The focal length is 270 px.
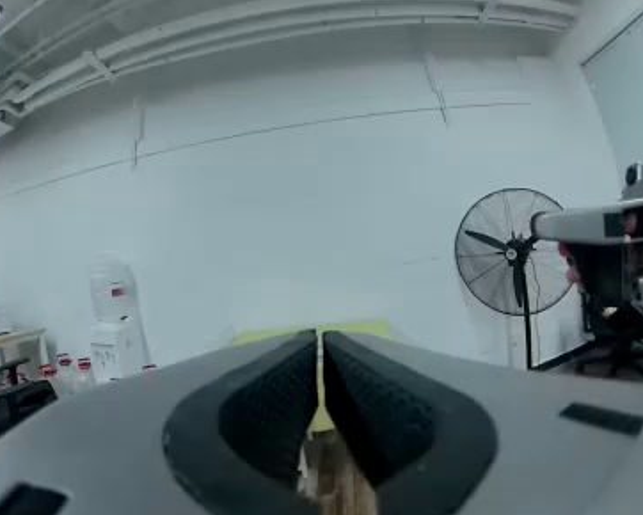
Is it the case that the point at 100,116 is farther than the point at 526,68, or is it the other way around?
the point at 100,116

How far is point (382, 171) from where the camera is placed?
73.40 inches

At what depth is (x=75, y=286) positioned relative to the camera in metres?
2.057

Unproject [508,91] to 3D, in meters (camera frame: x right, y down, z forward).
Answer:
(1.680, -1.374, 1.771)

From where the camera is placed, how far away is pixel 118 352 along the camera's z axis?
174.0cm

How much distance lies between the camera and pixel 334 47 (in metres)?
1.839

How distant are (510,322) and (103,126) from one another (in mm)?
4009

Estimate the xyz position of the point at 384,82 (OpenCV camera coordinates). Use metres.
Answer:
(0.525, -1.395, 1.832)

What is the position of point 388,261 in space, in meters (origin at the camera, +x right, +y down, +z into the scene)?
(0.470, 0.039, 1.893)

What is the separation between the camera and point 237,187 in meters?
1.924

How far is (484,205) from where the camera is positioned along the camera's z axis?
1.642 meters

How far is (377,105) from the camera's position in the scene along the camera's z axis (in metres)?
1.844

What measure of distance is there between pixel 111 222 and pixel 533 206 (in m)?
3.273

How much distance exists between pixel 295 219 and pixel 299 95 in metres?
1.018

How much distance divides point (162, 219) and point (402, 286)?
1.917m

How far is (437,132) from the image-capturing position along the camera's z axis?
182.8 cm

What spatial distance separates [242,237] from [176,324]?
2.907 feet

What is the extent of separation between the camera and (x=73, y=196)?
6.642 feet

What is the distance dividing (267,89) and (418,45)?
141.0cm
